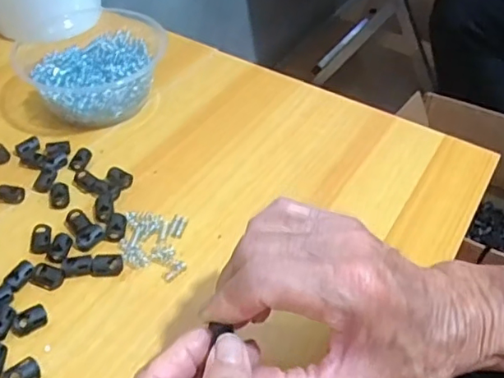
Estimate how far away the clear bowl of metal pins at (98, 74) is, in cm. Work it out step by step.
Edge pixels: (11, 54), (164, 53)
Real size: about 14.6 cm
Apparent size = sqrt((164 - 11)^2 + (54 - 53)^2) = 153 px
Focal length: about 550 px
Distance from the camera = focal length * real size / apparent size = 550 * 14.6 / 153 = 52.5 cm
